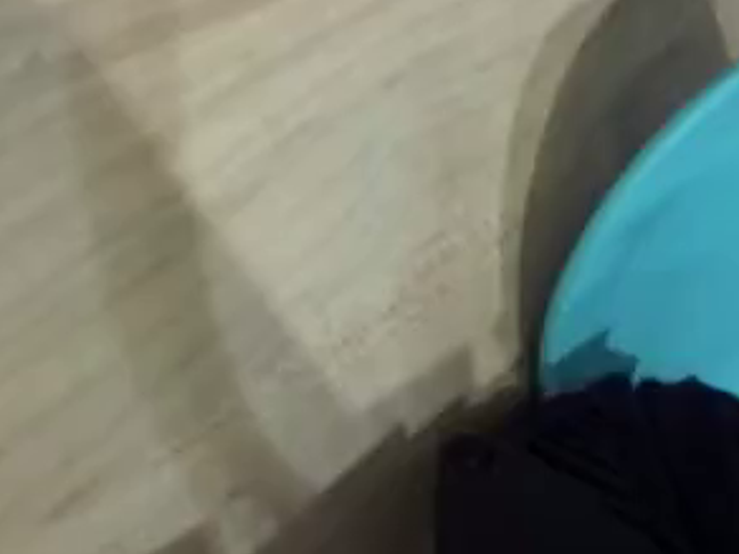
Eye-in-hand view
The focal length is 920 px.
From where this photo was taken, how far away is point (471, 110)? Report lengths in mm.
About 152 millimetres
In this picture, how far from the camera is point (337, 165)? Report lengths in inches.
About 5.1 inches
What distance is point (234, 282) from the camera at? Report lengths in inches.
About 4.7 inches
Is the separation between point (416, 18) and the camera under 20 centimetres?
Yes
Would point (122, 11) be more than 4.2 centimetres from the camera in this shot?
Yes
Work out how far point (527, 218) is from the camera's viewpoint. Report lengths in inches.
About 6.8 inches
